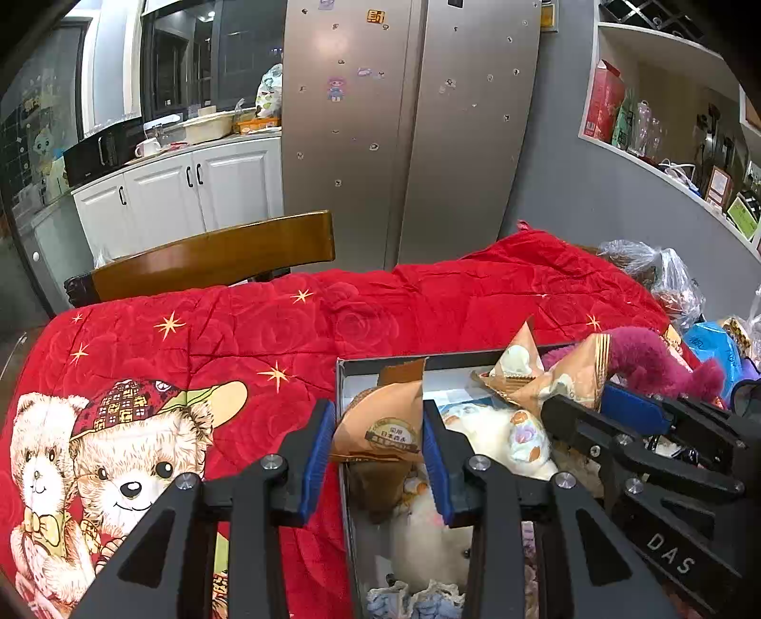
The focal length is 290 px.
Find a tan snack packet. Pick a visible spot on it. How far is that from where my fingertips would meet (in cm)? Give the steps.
Where the fingertips would meet: at (373, 403), depth ~ 13.1 cm
Tan snack packet: at (381, 424), depth ~ 10.4 cm
Forward = object depth - fingertip depth = 10.4 - 13.1 = -2.7 cm
Right of the fingertips ~ 0.3 cm
Down from the fingertips ~ 0.1 cm
Distance = sqrt(forward**2 + right**2 + down**2) = sqrt((-2.7)**2 + 0.3**2 + 0.1**2) = 2.7 cm
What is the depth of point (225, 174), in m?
1.118
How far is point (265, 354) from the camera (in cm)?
21.3
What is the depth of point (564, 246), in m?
0.340
